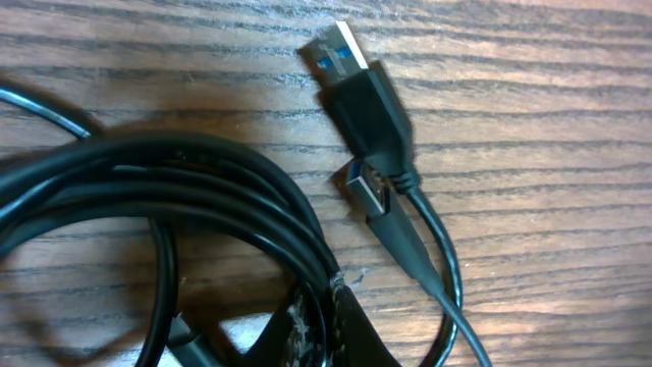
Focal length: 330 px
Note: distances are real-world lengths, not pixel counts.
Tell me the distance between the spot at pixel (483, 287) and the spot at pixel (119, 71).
Around 0.13 m.
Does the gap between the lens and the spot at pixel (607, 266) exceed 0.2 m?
nope
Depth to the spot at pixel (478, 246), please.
0.12 m.
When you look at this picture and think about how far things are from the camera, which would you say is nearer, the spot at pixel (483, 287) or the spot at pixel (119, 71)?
Closer: the spot at pixel (119, 71)
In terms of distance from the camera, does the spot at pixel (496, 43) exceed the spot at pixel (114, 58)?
yep
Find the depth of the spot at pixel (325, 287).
It's 0.09 m away.
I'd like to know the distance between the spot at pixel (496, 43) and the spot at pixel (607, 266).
They're about 0.11 m apart.
